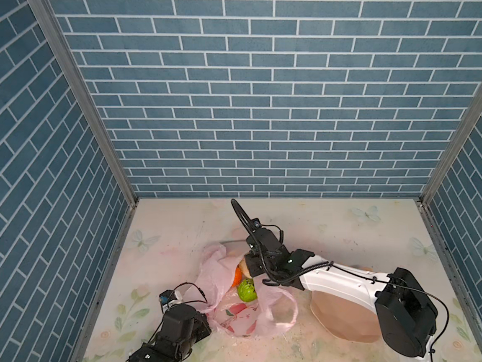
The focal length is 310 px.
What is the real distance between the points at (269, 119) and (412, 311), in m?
0.724
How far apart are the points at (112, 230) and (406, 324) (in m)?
1.024
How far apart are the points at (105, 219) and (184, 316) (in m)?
0.630
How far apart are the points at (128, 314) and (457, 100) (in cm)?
120.1
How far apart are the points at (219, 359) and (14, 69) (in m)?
0.851
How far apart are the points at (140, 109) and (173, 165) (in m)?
0.225
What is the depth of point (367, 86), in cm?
92.4
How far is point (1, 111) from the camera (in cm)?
65.4
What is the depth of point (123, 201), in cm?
122.6
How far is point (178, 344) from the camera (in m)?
0.647
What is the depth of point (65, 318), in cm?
86.5
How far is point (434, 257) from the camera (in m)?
1.070
